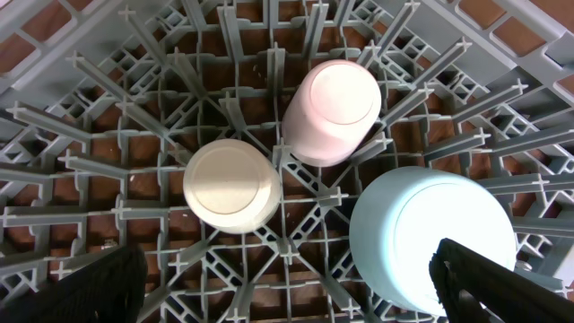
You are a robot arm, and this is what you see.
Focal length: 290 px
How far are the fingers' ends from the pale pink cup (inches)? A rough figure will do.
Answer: approximately 5 inches
